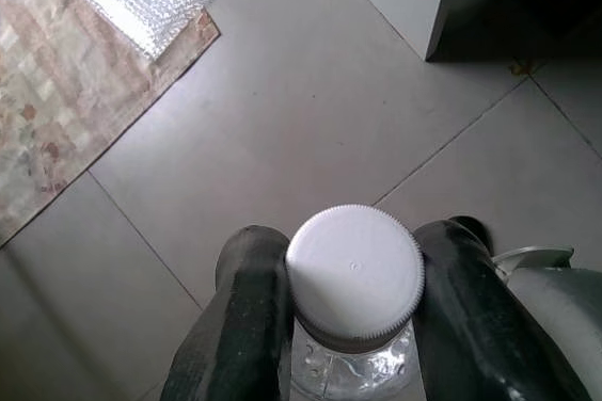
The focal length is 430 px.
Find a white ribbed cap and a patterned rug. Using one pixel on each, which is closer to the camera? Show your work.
White ribbed cap: at (353, 259), depth ≈ 8.2 cm
Patterned rug: at (62, 83), depth ≈ 68.6 cm
Compare the depths: 8.2 < 68.6
Closer to the camera: white ribbed cap
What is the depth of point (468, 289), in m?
0.069
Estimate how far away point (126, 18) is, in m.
0.649
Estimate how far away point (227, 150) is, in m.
0.654
